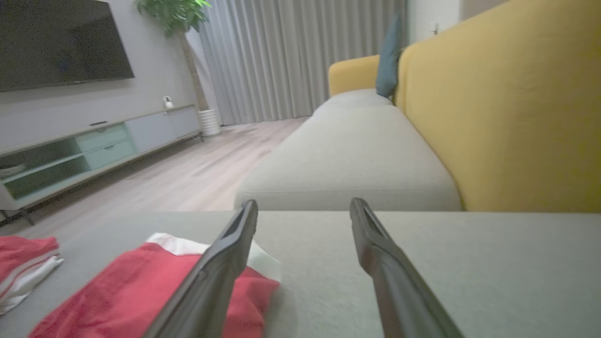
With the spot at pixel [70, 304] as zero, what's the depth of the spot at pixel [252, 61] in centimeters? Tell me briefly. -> 339.9 cm.
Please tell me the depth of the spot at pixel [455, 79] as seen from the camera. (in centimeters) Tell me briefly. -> Around 56.3 cm.
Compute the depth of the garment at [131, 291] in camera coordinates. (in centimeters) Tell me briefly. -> About 19.6 cm from the camera.
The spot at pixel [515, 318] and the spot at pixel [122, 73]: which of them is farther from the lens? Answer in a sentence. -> The spot at pixel [122, 73] is the farther one.
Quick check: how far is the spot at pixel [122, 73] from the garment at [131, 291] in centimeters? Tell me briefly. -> About 307.3 cm apart.
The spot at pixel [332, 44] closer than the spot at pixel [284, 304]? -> no
